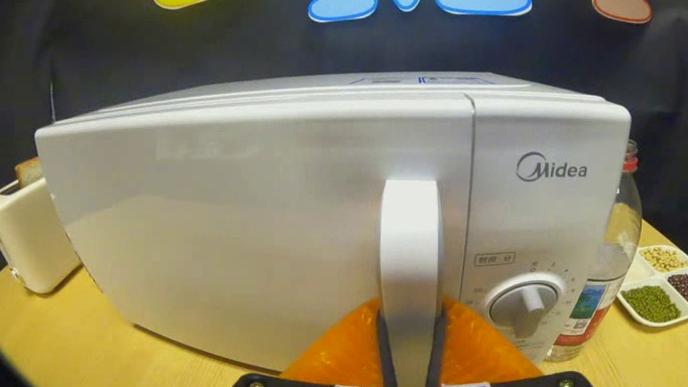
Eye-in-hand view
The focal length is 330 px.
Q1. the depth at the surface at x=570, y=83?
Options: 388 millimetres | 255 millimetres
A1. 388 millimetres

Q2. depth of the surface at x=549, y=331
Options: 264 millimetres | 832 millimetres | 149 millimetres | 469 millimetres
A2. 149 millimetres

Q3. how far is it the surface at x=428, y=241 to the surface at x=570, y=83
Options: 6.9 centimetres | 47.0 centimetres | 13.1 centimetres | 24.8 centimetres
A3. 47.0 centimetres

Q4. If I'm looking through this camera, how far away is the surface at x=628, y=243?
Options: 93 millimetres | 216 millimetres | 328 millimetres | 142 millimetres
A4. 142 millimetres

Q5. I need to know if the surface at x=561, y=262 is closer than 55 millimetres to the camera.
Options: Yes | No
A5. No

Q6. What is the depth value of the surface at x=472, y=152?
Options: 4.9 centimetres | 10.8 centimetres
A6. 10.8 centimetres

